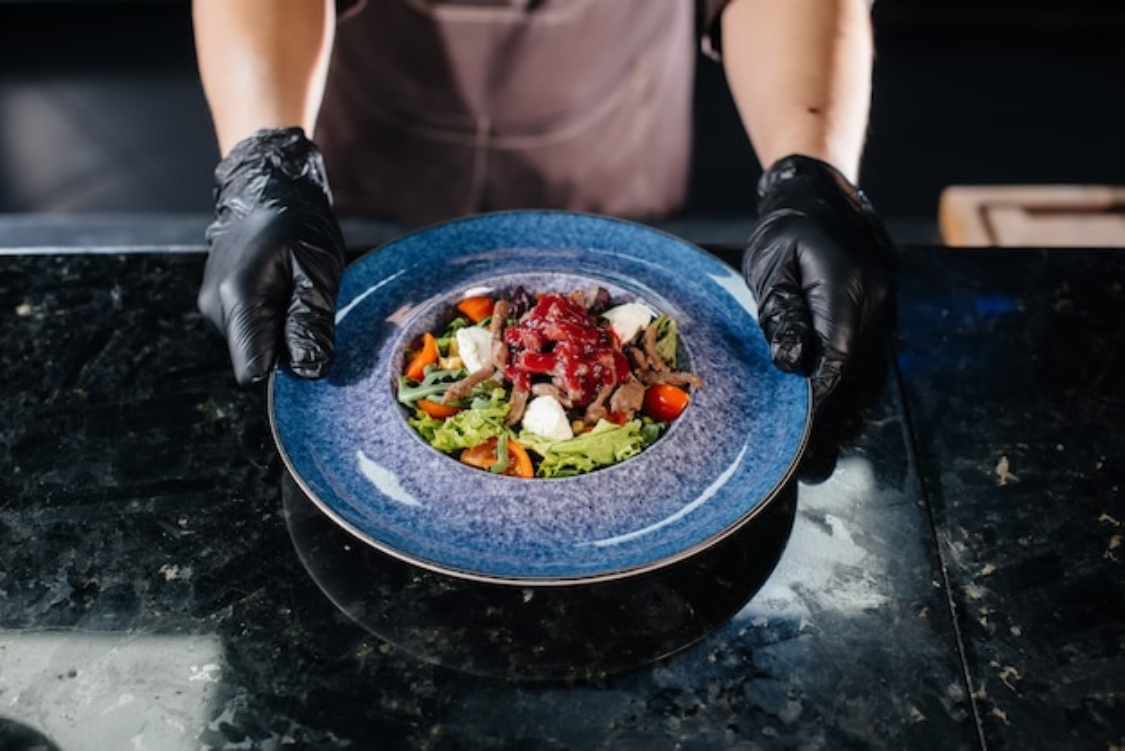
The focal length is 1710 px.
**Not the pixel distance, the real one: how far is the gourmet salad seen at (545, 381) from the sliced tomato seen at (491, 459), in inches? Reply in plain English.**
Looks like 2.5 inches.

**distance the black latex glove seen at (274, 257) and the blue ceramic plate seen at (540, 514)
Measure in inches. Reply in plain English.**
approx 8.7 inches

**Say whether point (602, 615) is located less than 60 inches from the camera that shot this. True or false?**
true

